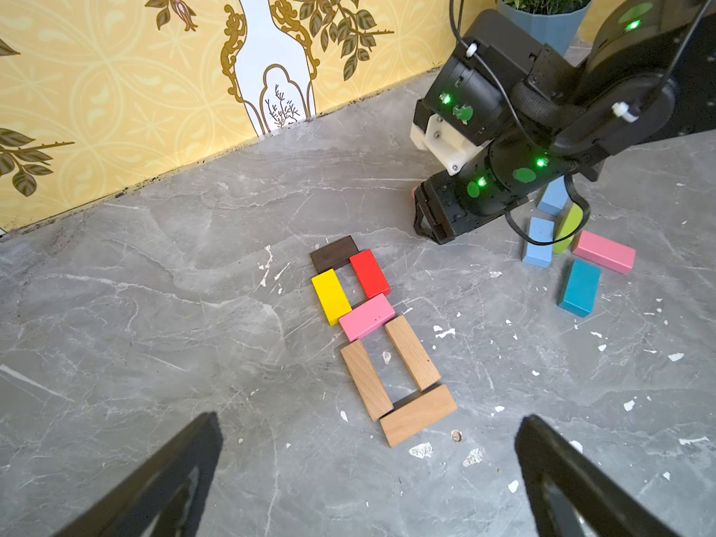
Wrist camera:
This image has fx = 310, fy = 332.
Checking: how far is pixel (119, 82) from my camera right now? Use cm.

approximately 43 centimetres

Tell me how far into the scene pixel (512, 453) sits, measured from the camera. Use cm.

approximately 29 centimetres

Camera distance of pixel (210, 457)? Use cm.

approximately 10 centimetres

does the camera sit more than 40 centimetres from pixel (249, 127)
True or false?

true

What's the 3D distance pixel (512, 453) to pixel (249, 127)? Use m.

approximately 0.59 metres

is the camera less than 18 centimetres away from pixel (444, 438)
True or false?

false

